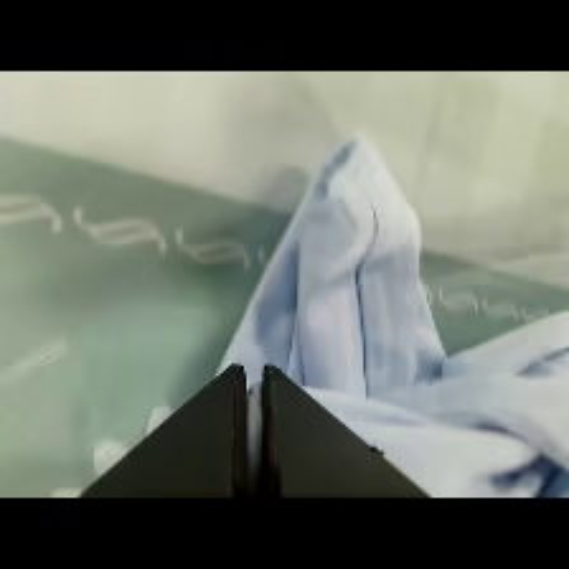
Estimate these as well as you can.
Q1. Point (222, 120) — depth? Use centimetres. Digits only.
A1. 20.9

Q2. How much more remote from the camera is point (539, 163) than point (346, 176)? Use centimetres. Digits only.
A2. 7.2

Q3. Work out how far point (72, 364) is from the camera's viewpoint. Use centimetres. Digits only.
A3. 19.7

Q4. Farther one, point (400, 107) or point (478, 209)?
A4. point (478, 209)

